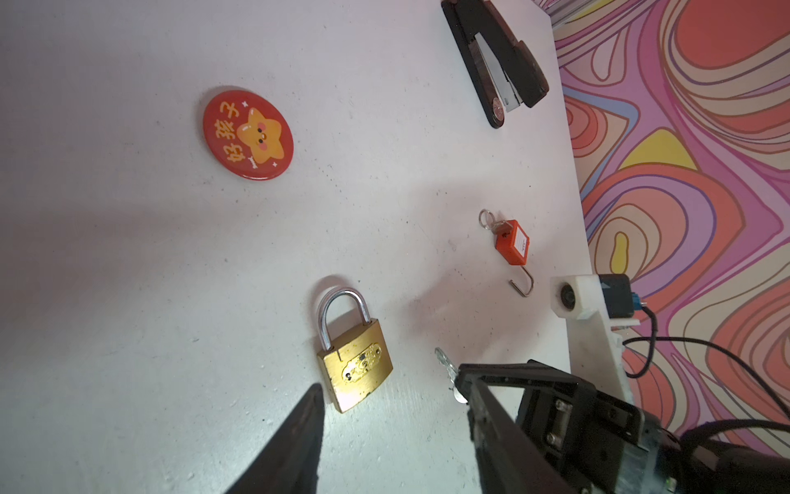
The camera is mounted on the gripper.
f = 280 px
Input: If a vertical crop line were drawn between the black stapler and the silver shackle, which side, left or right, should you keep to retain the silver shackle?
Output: left
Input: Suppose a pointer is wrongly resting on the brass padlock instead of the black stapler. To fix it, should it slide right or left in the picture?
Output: right
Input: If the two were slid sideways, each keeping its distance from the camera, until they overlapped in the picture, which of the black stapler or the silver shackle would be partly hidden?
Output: the black stapler
